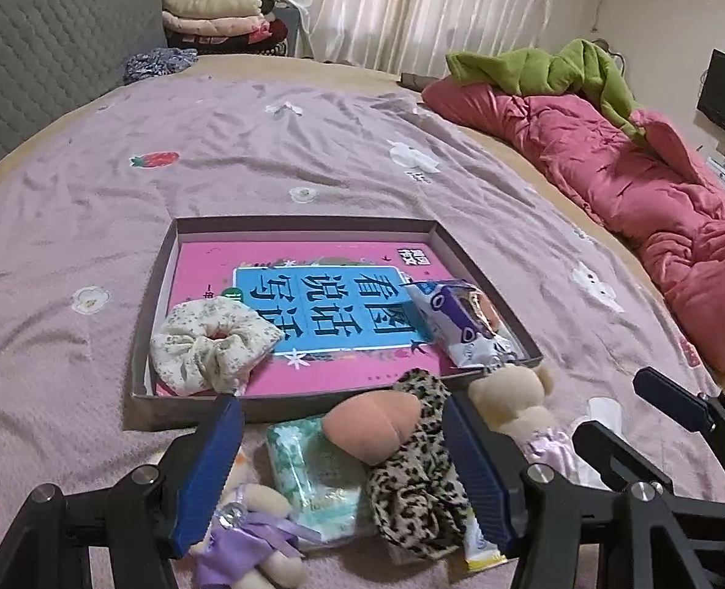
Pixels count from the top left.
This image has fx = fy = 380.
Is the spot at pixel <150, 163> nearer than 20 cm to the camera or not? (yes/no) No
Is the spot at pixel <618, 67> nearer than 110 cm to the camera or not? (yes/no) No
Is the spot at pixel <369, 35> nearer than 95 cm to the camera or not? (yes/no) No
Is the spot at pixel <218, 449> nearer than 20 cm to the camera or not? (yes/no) Yes
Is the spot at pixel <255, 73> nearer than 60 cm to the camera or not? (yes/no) No
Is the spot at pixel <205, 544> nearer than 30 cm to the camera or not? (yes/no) Yes
